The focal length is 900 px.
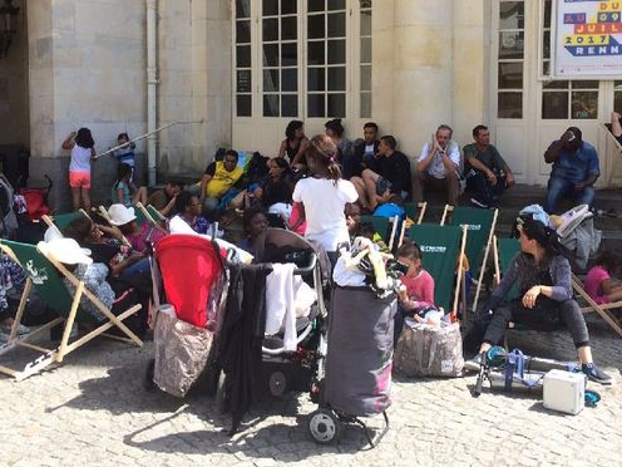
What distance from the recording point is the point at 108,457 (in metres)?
4.74

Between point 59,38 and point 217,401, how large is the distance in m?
7.52

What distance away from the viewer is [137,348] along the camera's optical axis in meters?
6.74

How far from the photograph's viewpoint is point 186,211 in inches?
317

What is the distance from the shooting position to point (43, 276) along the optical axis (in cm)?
627

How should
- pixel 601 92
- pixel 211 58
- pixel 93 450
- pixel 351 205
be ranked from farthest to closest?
pixel 211 58 > pixel 601 92 > pixel 351 205 > pixel 93 450

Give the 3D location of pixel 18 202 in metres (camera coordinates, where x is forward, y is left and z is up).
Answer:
(10.30, 3.34, 0.35)

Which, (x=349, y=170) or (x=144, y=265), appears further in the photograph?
(x=349, y=170)

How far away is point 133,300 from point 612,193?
5.46 m

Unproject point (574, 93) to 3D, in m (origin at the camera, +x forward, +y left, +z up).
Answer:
(10.08, -2.99, 1.58)

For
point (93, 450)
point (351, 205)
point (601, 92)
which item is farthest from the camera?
point (601, 92)

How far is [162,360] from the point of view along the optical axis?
17.6 feet

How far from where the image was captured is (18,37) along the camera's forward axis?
15.3 m

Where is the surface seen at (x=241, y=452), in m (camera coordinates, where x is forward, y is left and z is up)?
(4.82, 0.37, -1.17)

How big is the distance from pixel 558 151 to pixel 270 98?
4408mm

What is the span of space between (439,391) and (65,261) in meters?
2.66

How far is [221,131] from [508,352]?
7.05 m

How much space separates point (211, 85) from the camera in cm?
1230

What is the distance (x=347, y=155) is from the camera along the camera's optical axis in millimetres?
10482

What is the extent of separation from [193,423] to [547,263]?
8.93 feet

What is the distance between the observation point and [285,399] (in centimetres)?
557

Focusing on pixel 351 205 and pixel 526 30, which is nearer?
pixel 351 205
